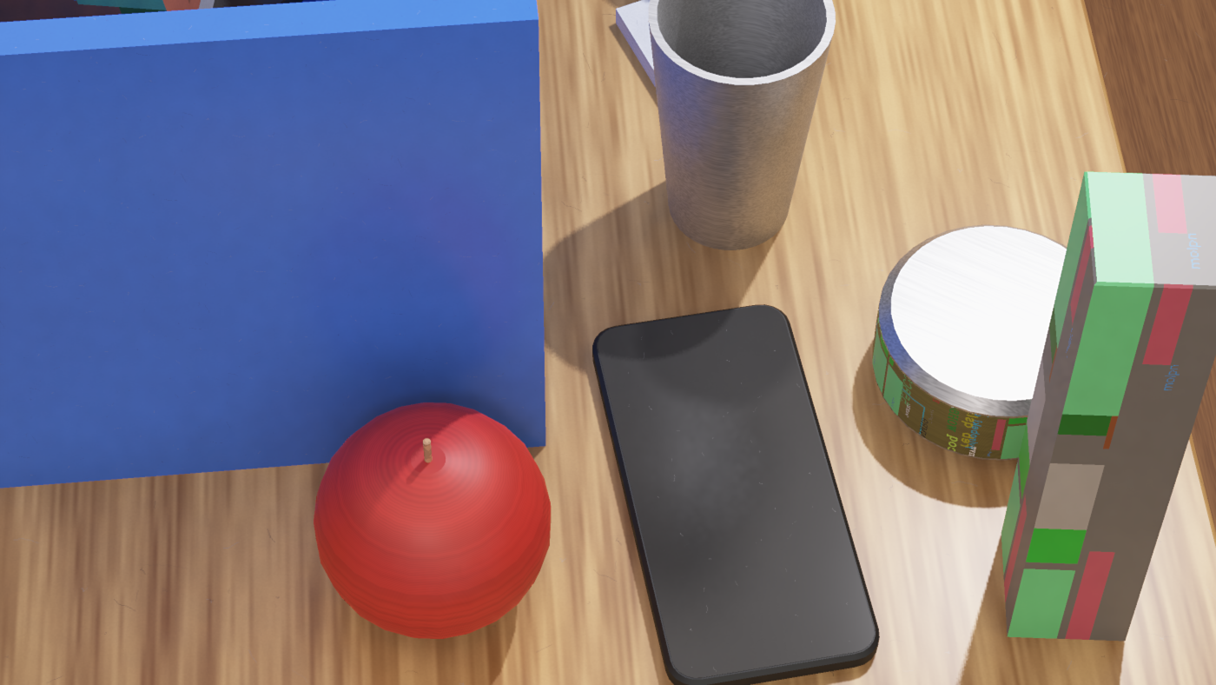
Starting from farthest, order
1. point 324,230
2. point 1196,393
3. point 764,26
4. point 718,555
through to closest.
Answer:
point 764,26
point 718,555
point 324,230
point 1196,393

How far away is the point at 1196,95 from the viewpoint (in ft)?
7.227

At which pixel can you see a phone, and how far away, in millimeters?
(732, 499), 950 millimeters

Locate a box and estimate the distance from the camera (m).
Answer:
(1111, 403), 0.816 m

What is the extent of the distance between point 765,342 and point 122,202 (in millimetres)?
257

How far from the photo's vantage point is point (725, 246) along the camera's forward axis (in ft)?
3.360

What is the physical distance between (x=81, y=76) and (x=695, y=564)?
276 mm

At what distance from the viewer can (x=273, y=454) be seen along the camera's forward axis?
37.80 inches

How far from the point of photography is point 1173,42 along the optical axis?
7.340 ft

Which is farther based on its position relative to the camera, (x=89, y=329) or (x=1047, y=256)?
(x=1047, y=256)

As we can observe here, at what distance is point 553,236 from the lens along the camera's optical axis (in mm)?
1029

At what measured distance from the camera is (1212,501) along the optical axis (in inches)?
77.61

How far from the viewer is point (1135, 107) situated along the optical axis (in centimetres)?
219.5

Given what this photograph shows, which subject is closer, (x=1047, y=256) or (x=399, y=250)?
(x=399, y=250)

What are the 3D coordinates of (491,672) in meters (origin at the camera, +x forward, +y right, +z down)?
(0.918, -0.039, 0.111)

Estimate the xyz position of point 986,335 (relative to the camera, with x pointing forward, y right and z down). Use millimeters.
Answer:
(960, 133, -3)

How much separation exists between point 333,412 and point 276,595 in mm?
66

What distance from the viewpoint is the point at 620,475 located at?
96.1 centimetres

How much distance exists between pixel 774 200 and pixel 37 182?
292mm
